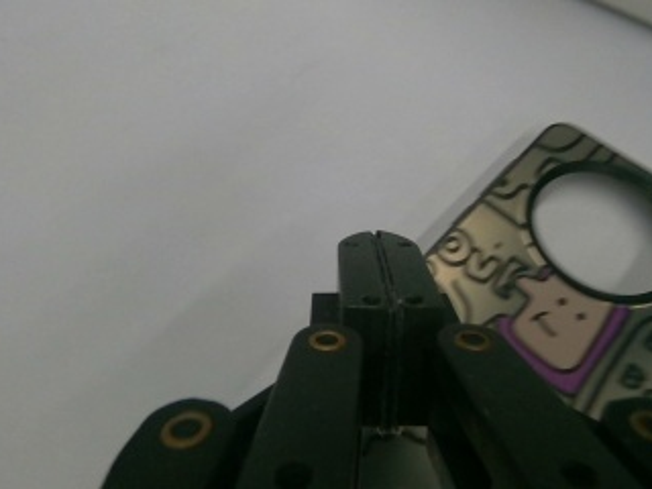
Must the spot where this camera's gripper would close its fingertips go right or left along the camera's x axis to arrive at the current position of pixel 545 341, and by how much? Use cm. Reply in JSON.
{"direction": "right", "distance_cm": 5.7}

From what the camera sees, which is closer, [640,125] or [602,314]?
[602,314]

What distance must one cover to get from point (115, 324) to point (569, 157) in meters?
0.173

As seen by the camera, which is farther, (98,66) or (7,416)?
(98,66)

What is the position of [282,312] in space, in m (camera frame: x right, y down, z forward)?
(-0.015, 0.023, 0.149)

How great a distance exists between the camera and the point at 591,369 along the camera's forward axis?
13.1cm

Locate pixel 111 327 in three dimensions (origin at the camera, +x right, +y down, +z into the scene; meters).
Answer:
(-0.072, 0.028, 0.147)

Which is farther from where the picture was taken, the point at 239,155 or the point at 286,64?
the point at 286,64

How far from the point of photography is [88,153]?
18.0cm

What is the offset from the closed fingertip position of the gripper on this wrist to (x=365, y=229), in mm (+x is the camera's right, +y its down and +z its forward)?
(4, -13, 50)

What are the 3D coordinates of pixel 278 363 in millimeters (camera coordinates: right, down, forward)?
(-15, 38, 142)

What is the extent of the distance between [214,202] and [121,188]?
3.8 centimetres

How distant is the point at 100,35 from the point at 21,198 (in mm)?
92

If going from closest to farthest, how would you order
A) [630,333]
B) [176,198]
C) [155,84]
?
[630,333], [176,198], [155,84]

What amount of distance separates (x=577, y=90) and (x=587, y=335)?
0.378ft

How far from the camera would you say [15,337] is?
0.480 feet

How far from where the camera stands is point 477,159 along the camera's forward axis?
17.6cm

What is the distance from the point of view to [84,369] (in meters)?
0.141

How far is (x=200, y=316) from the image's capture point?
14.9 cm

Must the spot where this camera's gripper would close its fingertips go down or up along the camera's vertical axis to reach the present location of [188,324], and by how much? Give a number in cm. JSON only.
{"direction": "down", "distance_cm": 1.9}

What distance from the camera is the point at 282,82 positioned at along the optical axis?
19.6 cm

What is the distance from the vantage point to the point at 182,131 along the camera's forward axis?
0.184 metres

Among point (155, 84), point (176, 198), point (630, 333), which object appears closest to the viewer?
point (630, 333)

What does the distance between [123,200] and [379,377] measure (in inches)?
5.33

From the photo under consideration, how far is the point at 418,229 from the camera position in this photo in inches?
6.41

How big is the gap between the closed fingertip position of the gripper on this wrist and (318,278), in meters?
0.043

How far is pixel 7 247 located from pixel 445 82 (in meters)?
0.187
